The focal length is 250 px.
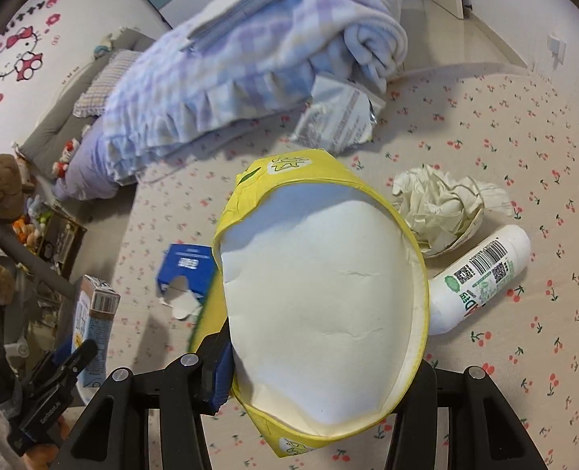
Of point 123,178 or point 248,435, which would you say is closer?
point 248,435

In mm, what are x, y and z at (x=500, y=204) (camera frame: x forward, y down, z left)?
(121, -24, -143)

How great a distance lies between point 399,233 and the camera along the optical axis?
78 mm

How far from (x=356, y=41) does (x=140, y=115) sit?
39.0 cm

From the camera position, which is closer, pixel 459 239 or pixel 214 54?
pixel 459 239

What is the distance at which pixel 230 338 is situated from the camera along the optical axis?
0.09 meters

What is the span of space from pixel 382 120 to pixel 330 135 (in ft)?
0.24

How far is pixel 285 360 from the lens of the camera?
0.235 feet

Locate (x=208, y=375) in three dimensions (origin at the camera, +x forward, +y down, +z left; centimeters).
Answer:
(6.7, 4.5, 2.7)

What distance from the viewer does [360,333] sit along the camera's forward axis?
6.7 cm

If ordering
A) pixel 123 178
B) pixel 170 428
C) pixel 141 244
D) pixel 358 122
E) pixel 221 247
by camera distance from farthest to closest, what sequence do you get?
pixel 123 178
pixel 141 244
pixel 358 122
pixel 221 247
pixel 170 428

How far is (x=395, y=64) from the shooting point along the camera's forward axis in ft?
0.65

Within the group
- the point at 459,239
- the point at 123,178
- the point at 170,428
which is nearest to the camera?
the point at 170,428

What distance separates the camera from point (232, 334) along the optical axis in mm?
82

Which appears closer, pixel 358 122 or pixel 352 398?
pixel 352 398

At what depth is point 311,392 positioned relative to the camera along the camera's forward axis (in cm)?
6.5

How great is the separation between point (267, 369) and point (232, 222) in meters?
0.05

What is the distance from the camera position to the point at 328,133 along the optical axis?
23.8cm

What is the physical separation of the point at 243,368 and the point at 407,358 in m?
0.06

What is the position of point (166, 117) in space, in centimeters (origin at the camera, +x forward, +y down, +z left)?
(31.6, -18.3, 19.0)

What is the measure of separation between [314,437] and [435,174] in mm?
183

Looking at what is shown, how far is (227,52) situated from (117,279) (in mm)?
373

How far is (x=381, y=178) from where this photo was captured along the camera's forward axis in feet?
0.72
